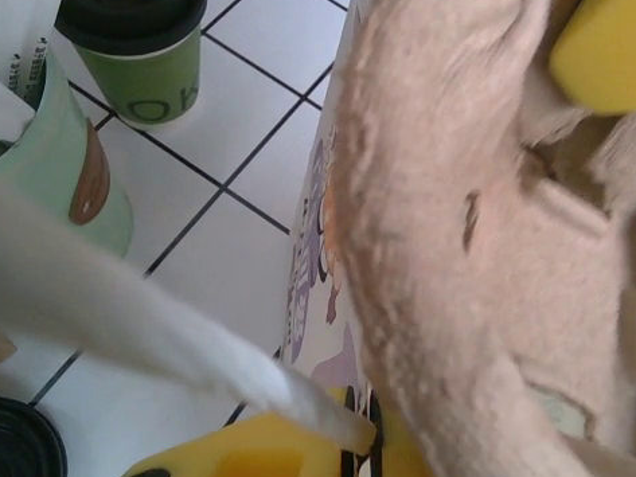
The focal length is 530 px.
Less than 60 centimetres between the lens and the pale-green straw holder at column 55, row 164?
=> yep
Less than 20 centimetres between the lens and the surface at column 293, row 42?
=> nope
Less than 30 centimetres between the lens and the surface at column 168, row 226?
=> nope
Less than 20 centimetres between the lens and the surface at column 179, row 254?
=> nope
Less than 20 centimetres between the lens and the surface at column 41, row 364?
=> nope
